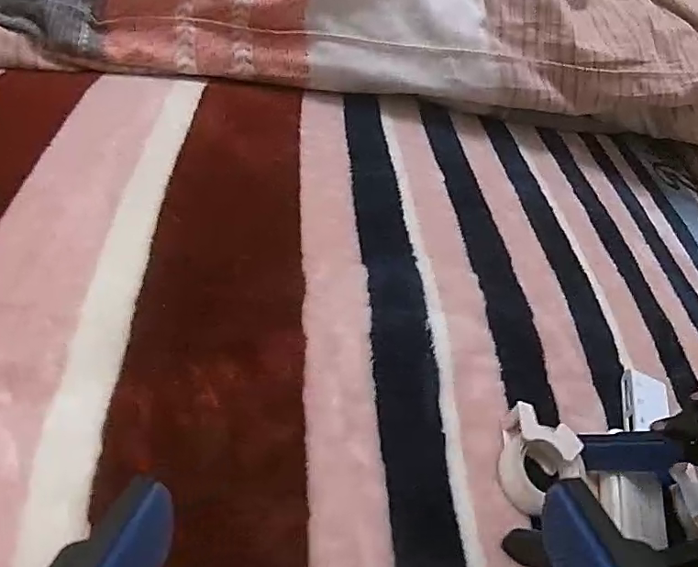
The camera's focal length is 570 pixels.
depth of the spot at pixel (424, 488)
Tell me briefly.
Estimated at 21.1 cm.
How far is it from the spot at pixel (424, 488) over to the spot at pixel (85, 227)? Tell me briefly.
They're about 19.3 cm apart.
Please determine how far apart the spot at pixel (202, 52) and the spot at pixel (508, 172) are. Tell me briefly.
It comes to 25.7 cm.
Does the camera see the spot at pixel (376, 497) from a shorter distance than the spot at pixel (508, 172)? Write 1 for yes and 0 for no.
1
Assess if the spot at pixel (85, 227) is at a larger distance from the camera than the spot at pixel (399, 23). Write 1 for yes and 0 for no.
0
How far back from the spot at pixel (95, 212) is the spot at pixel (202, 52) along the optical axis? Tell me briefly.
Depth difference is 12.5 cm.
